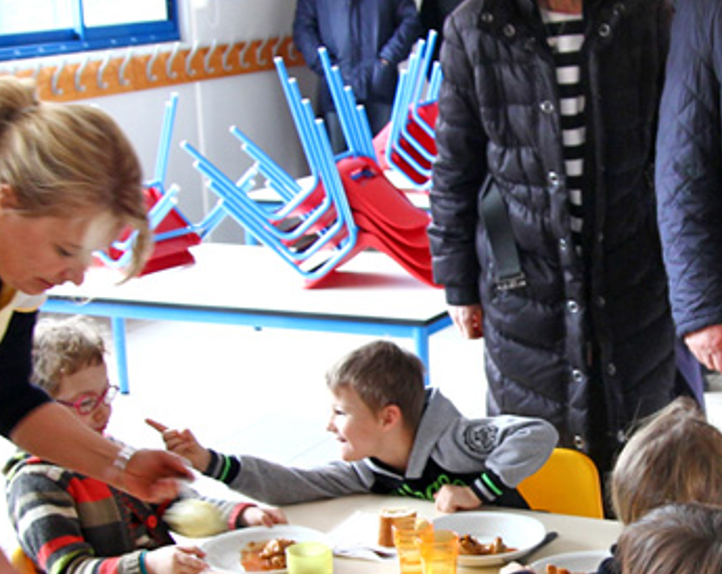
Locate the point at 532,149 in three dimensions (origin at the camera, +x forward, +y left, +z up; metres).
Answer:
(2.73, -0.32, 0.26)

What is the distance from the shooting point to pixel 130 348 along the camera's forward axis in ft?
20.8

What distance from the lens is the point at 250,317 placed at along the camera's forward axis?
13.7ft

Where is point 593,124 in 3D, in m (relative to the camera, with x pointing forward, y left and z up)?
(2.70, -0.43, 0.30)

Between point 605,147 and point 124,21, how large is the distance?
5.26 metres

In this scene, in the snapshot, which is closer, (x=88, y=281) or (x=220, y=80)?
(x=88, y=281)

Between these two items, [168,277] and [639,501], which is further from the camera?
[168,277]

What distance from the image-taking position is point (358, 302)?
4075 mm

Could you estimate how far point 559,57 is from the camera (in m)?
2.71

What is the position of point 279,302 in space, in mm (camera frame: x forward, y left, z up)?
(4138, 230, -44)

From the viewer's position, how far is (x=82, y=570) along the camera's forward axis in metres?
2.32

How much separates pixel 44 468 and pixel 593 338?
1.03 metres

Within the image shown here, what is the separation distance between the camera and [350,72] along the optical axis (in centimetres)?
824

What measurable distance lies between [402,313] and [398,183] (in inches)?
61.0

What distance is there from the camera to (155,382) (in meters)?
5.76

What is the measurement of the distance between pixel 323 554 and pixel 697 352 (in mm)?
874

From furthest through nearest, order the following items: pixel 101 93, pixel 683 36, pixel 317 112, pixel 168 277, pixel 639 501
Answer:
pixel 317 112
pixel 101 93
pixel 168 277
pixel 683 36
pixel 639 501

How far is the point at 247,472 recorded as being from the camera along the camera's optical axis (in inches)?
97.5

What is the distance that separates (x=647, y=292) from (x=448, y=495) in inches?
27.0

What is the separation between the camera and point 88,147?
1.73 m

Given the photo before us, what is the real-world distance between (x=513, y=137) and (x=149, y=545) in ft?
3.30

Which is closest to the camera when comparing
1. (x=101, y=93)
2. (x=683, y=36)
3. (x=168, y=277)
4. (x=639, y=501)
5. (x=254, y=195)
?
(x=639, y=501)

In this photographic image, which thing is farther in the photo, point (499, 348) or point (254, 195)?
point (254, 195)
